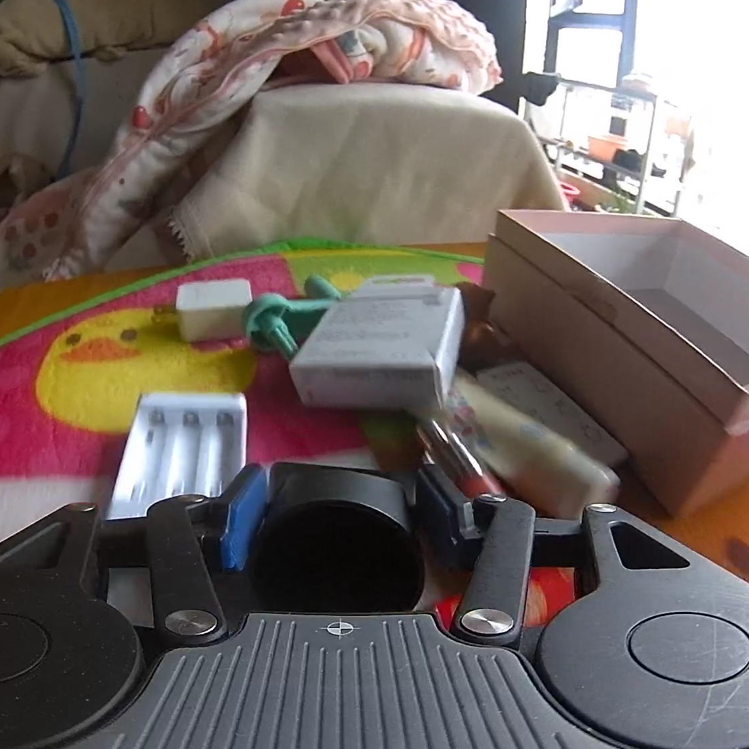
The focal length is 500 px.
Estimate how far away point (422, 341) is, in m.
0.212
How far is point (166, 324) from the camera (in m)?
0.291
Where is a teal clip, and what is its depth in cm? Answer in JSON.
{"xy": [280, 320], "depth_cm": 26.3}
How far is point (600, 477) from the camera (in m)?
0.160
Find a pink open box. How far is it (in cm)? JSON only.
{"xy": [666, 340], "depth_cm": 17.6}
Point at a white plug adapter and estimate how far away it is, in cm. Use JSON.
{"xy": [213, 307], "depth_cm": 26.8}
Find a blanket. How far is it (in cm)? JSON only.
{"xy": [263, 74], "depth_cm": 37.6}
